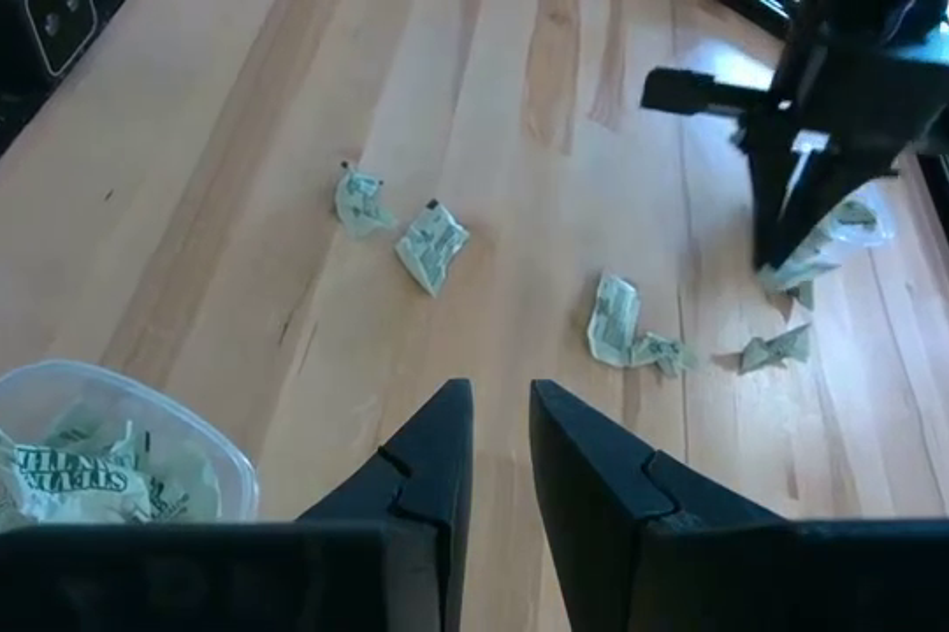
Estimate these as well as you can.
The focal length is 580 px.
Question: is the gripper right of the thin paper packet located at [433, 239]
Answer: yes

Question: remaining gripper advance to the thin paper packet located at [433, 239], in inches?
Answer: 8.2

